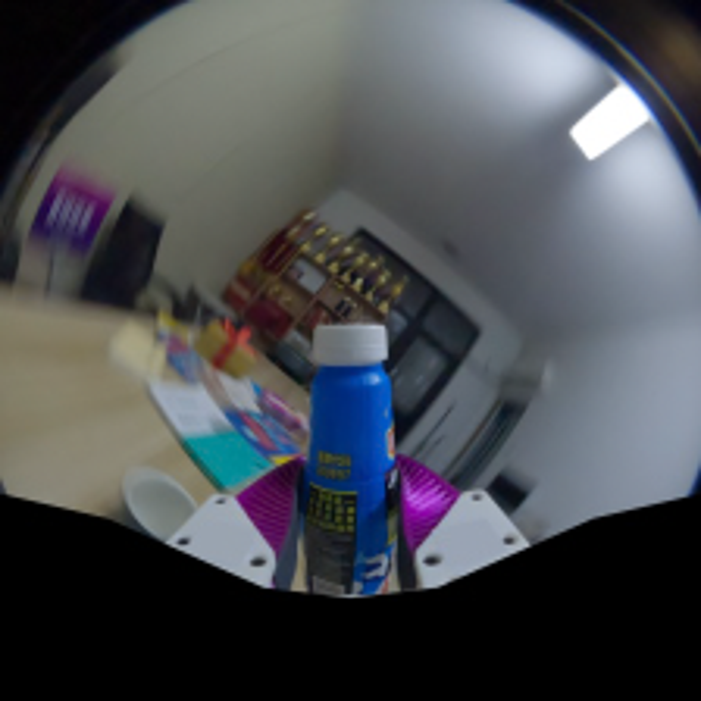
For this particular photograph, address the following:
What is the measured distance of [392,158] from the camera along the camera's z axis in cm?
237.4

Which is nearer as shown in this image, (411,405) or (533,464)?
(533,464)

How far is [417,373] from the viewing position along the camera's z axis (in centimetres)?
363.4

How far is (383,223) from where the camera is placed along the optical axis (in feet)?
11.857

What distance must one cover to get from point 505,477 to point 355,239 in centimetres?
350.9

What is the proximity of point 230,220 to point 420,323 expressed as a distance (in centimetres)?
269.0

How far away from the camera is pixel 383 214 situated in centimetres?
356.8

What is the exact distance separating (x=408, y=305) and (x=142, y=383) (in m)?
3.485

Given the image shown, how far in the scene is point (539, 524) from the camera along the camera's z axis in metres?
1.456

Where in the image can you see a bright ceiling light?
[611,123]

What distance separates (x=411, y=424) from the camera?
3.620m

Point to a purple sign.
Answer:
[73,220]

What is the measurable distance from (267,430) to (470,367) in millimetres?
3585

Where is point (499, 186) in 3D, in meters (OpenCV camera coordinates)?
(1.288, -1.427, 1.811)

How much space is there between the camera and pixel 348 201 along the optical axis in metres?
3.581

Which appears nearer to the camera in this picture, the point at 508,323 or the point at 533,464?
the point at 533,464

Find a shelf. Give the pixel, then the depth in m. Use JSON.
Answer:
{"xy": [314, 276], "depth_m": 3.390}

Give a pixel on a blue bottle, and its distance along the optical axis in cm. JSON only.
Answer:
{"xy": [348, 449], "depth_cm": 10.0}

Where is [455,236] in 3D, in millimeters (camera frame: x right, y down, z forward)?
(1244, -1360, 2938)

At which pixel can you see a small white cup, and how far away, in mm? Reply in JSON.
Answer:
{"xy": [158, 502], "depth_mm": 158}

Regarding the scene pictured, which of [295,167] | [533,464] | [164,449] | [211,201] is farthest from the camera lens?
[295,167]

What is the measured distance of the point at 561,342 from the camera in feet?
9.288
